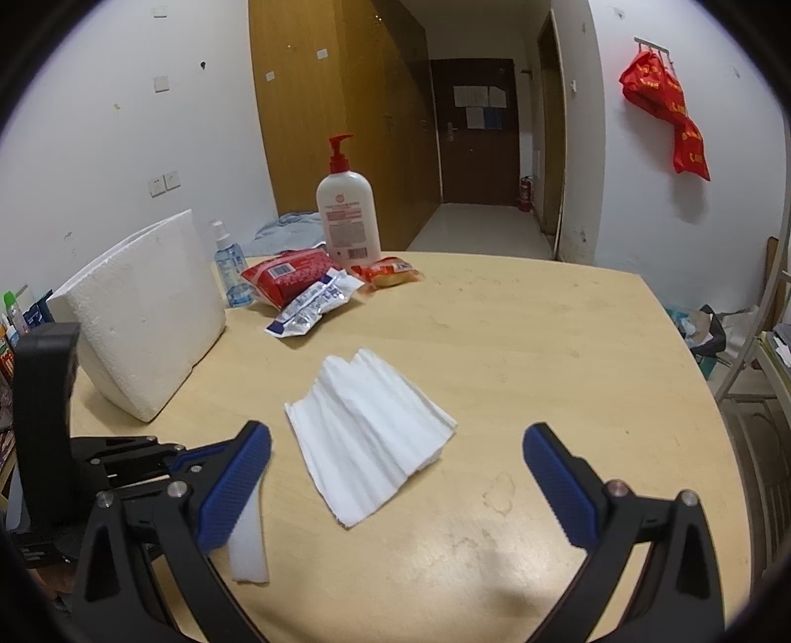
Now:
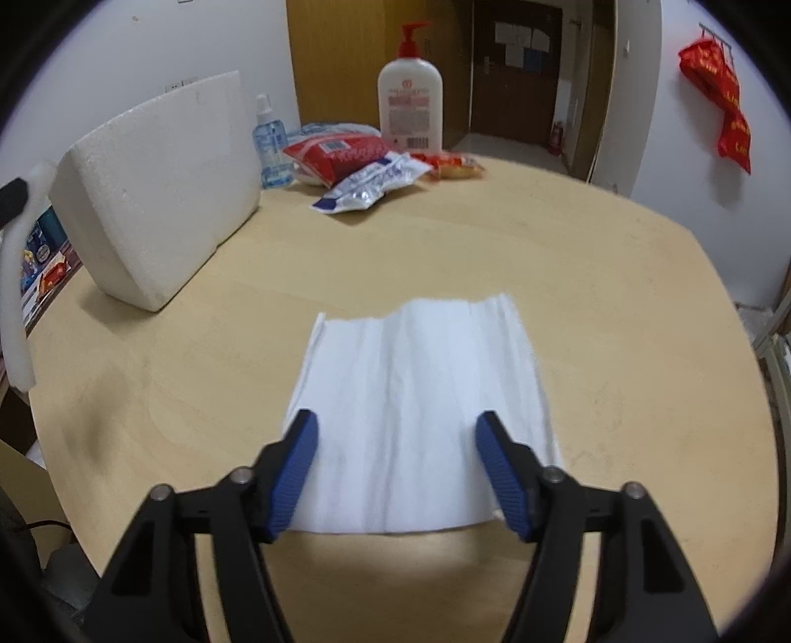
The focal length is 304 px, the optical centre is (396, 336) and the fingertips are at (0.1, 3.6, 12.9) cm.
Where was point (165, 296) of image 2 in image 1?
[154, 410]
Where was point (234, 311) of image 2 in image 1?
[206, 428]
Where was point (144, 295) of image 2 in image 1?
[137, 409]
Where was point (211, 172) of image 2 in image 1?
[179, 306]
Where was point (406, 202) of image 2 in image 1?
[343, 319]
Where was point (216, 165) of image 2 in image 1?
[182, 299]
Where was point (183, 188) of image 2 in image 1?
[157, 322]
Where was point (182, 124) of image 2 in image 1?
[148, 267]
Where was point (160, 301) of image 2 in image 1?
[150, 414]
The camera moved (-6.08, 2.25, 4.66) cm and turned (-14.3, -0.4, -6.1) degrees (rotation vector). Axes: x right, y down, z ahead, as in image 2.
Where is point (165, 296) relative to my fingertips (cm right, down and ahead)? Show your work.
Match in image 1: (154, 410)
Lens distortion: too large to triangulate
Estimated depth ~ 19.7 cm
Right of the camera ~ -19.2 cm
Down from the camera ~ -3.4 cm
From the fingertips = (right, down, depth) - fingertips = (-19.2, -3.4, 19.7) - (0.1, 3.6, 12.9) = (-19.3, -7.0, 6.8) cm
Would the fingertips close on that exact spot? no
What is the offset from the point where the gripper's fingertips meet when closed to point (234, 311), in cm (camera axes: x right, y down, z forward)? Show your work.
Match in image 1: (206, 428)
Lens distortion: too large to triangulate
Estimated depth ~ 19.0 cm
Right of the camera ~ -11.3 cm
Down from the camera ~ -1.8 cm
From the fingertips = (right, down, depth) - fingertips = (-11.3, -1.8, 19.0) - (0.1, 3.6, 12.9) = (-11.4, -5.4, 6.1) cm
Would the fingertips close on that exact spot? no
